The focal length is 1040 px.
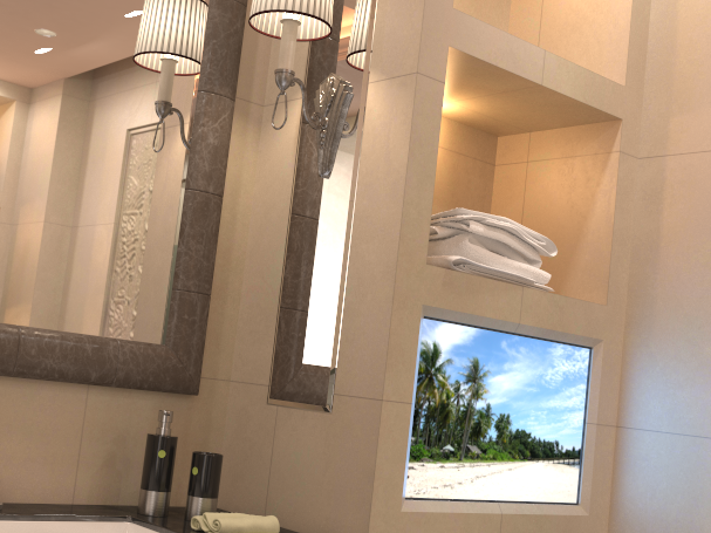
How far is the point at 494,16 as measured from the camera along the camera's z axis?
109 inches

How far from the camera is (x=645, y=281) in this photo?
248cm

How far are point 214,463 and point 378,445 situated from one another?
1.11 ft

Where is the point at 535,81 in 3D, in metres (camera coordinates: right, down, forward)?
(0.39, -0.40, 2.29)

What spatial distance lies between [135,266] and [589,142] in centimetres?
115

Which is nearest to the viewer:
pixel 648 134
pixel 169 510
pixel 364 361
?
pixel 364 361

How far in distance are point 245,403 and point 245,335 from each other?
0.50 feet

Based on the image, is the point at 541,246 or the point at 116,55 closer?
the point at 116,55

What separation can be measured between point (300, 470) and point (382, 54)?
86 centimetres

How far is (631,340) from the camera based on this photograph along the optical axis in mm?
2480

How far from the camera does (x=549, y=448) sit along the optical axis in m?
2.34

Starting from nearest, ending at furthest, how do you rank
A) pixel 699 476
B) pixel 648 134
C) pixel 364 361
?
pixel 364 361
pixel 699 476
pixel 648 134

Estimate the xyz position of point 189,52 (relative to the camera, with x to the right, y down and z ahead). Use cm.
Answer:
(-36, -47, 225)

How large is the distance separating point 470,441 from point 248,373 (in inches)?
19.8

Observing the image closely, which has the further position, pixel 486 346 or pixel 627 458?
pixel 627 458

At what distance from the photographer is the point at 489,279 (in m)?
2.18

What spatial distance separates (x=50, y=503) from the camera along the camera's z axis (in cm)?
203

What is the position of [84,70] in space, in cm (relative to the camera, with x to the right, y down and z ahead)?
(-55, -40, 208)

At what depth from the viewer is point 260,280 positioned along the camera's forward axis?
7.58 ft

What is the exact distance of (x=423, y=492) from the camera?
207 centimetres

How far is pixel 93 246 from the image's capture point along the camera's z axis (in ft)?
6.84

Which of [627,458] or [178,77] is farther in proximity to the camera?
[627,458]

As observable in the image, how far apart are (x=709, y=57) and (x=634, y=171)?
0.30m
